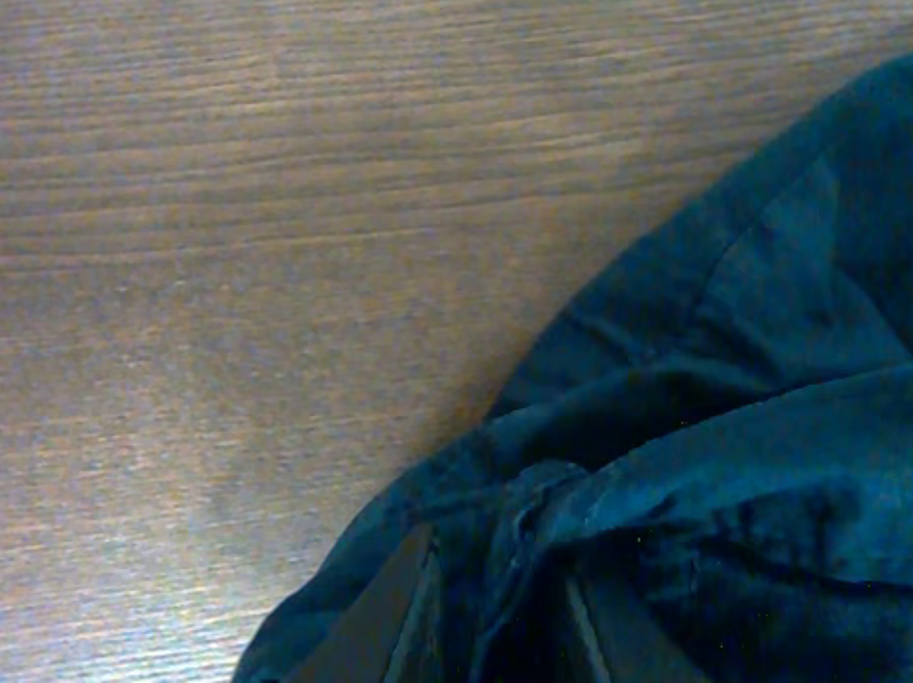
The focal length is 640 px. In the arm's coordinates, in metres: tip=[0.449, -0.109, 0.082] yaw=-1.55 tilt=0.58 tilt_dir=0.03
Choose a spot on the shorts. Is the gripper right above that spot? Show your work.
Shorts: pixel (817, 428)
Spot straight below the gripper: (502, 485)
Gap right in the image ≈ 0.083 m
Gap up in the image ≈ 0.017 m
Image right, in the arm's axes = (cos(yaw), sin(yaw)) = (cos(-1.55), sin(-1.55)) = (0.021, -1.000)
Image up, in the arm's axes = (-sin(yaw), cos(yaw)) = (1.000, 0.021)
Move = gap right × image right + gap up × image up = 0.083 × (0.021, -1.000) + 0.017 × (1.000, 0.021) = (0.019, -0.083) m
Target = tip + move = (0.449, -0.109) + (0.019, -0.083) = (0.468, -0.192) m
Distance to move = √(0.019² + (-0.083)²) = 0.085 m
Lined up (within 0.02 m)? 0.085 ≥ 0.02, so no
